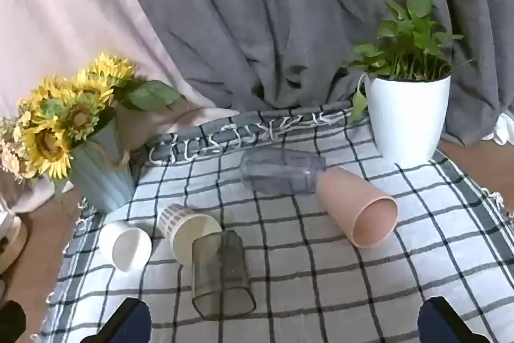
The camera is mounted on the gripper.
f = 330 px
Measured across, the pink cup at column 348, row 194 comes to 2.5 inches.
Based on the photo, the length of the pink cup at column 348, row 194 is estimated at 4.5 inches.
The paper cup at column 124, row 245 appears at a camera distance of 16.4 inches.
The white potted plant at column 407, row 67 is at a depth of 17.1 inches.
